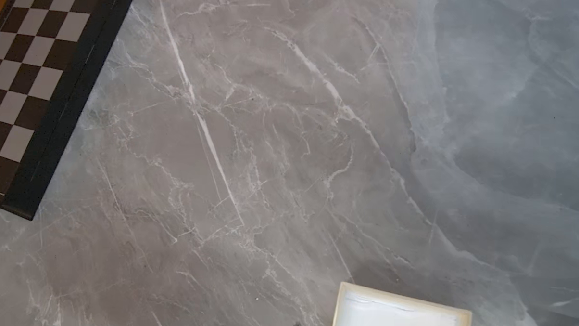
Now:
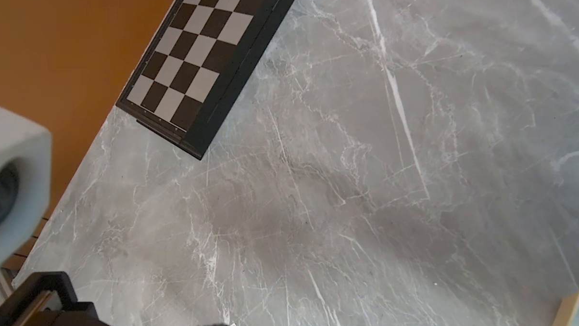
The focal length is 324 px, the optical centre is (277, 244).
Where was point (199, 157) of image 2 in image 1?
[30, 217]
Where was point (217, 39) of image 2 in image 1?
[27, 95]
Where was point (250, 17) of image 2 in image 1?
[60, 72]
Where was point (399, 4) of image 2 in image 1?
[200, 55]
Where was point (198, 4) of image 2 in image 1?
[4, 58]
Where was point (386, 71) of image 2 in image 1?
[197, 115]
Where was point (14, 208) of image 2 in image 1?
moved
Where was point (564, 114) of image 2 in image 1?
[327, 142]
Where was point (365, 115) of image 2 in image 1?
[184, 156]
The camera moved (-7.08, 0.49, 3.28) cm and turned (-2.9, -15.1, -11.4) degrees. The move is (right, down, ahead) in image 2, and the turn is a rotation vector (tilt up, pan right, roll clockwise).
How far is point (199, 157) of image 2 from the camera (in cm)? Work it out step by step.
Same point in image 1: (30, 217)
Lens distortion: small, but non-square pixels can throw off triangulation
Depth by eye: about 39.3 cm
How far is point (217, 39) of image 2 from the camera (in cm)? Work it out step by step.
Same point in image 1: (27, 95)
Lens distortion: small, but non-square pixels can throw off triangulation
Depth by eye: about 37.9 cm
